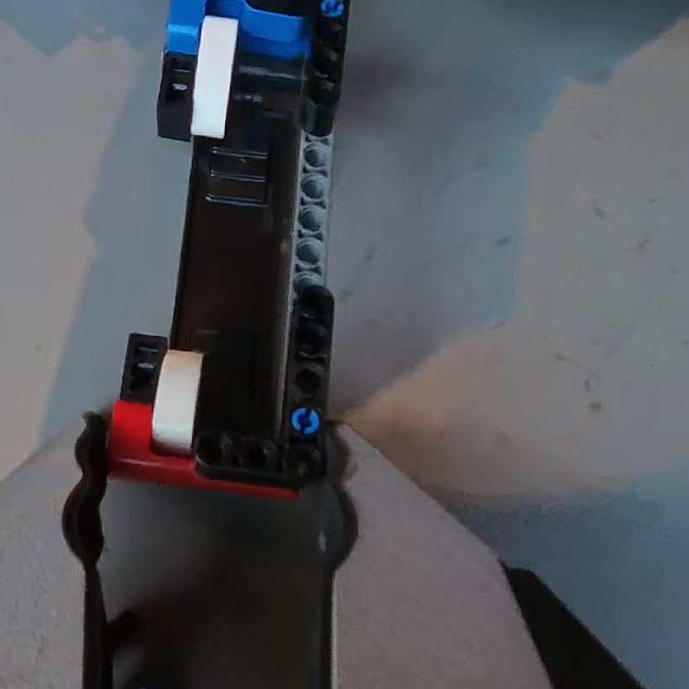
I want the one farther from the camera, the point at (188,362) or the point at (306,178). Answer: The point at (306,178).
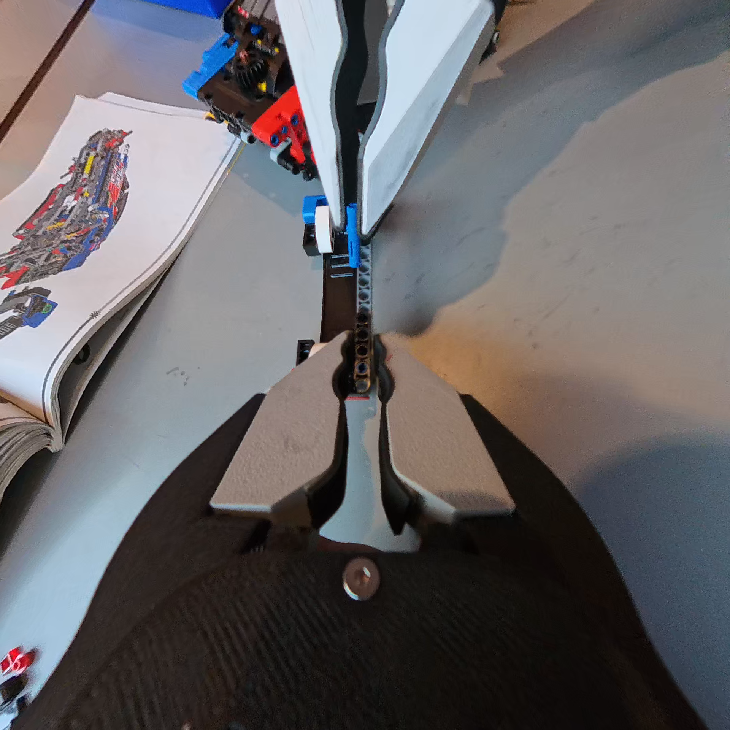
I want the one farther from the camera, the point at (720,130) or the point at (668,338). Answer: The point at (720,130).
